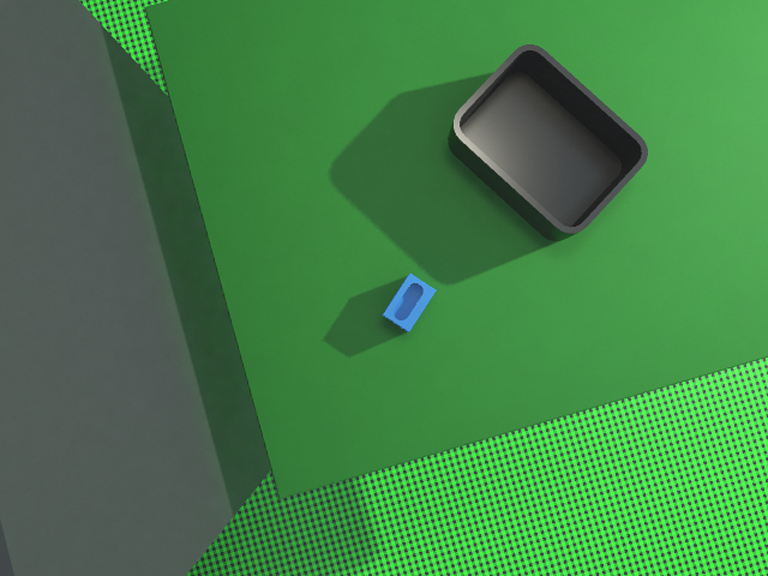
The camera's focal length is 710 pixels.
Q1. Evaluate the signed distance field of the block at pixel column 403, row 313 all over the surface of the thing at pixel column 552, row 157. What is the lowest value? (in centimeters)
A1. 14.8 cm

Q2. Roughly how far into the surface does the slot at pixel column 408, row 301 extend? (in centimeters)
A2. 1.3 cm

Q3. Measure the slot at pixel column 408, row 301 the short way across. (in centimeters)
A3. 2.0 cm

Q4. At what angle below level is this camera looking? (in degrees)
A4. 87 degrees

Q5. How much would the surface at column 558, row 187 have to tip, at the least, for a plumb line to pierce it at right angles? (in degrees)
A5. 0 degrees

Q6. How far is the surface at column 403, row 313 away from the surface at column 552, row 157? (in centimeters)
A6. 28.1 cm

